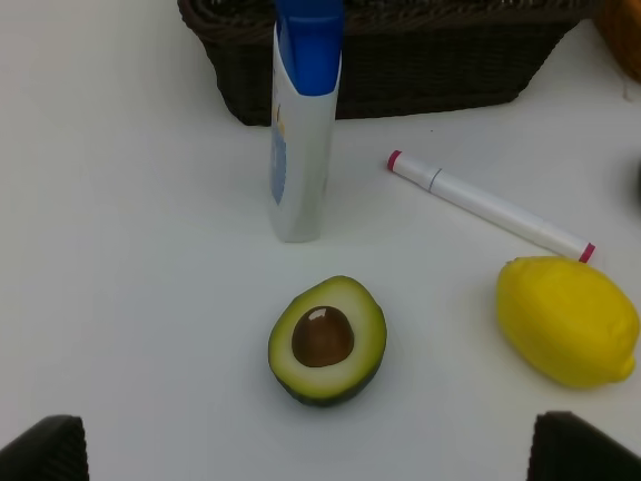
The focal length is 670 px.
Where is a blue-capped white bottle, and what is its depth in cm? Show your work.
Pixel: (303, 116)
Endpoints: (271, 119), (334, 122)
Size in pixels = √((334 − 271)² + (122 − 119)²) = 63 px
Actual size ≈ 3.7 cm
Depth = focal length × actual size ÷ size in pixels = 670 × 3.7 ÷ 63 = 39.3 cm
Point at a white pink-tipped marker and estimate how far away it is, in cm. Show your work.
Pixel: (487, 205)
Endpoints: (389, 158), (589, 256)
Size in pixels = √((589 − 389)² + (256 − 158)²) = 223 px
Actual size ≈ 15.5 cm
Depth = focal length × actual size ÷ size in pixels = 670 × 15.5 ÷ 223 = 46.6 cm
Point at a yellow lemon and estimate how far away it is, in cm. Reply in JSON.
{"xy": [566, 320], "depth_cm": 37.6}
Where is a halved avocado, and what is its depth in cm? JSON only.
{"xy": [327, 341], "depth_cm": 37.8}
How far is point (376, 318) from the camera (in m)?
0.396
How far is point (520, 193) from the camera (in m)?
0.504
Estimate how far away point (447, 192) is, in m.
0.497
